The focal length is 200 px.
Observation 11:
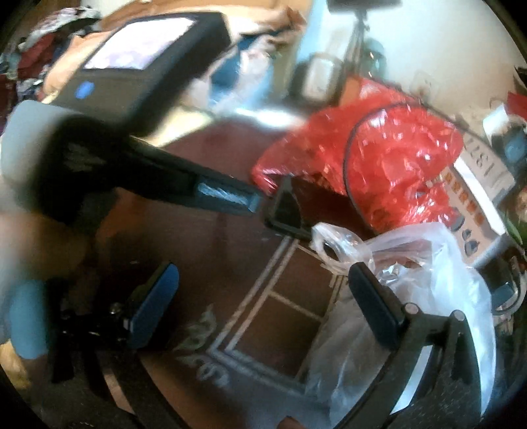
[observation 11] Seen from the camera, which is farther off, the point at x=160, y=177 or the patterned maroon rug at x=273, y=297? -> the patterned maroon rug at x=273, y=297
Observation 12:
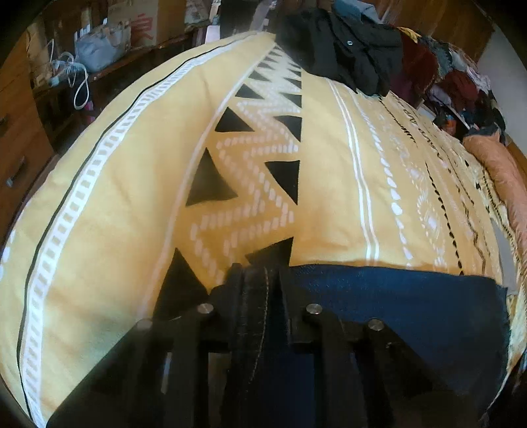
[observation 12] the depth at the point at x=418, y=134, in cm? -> 42.8 centimeters
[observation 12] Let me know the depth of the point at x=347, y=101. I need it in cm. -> 31.2 centimeters
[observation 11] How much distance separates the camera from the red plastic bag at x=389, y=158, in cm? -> 15.4 centimeters
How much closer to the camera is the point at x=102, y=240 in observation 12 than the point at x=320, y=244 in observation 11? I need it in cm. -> 8.4 centimeters
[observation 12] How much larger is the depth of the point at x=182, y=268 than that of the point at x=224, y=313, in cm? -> 2.3 centimeters
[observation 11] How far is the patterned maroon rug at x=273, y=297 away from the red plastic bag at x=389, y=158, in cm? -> 15.5 centimeters
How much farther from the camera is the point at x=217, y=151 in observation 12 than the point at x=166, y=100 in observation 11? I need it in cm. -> 7.5 centimeters
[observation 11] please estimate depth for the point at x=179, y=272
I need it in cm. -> 14.0 centimeters
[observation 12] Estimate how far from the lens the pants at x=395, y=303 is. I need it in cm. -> 12.5 centimeters
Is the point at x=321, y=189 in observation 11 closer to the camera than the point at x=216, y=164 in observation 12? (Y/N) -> N
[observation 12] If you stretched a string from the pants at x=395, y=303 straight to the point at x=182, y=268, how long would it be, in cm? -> 15.4 centimeters
